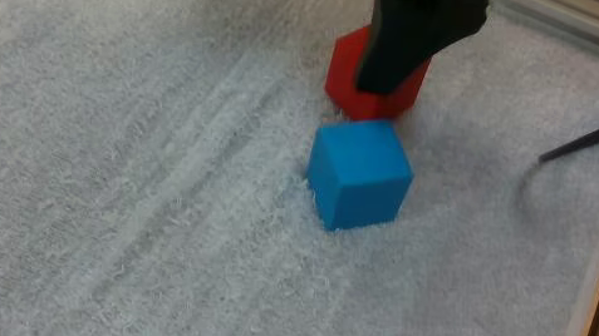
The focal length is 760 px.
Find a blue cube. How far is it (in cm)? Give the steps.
Position in the image: (359, 173)
Endpoints: (352, 121), (366, 226)
Span in pixels = sqrt((366 - 352)**2 + (226 - 121)**2) = 106 px
Real span ~ 5.4 cm
Depth = focal length * real span / span in pixels = 760 * 5.4 / 106 = 38.7 cm
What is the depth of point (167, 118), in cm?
43.3
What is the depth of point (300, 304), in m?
0.374
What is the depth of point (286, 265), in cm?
38.6
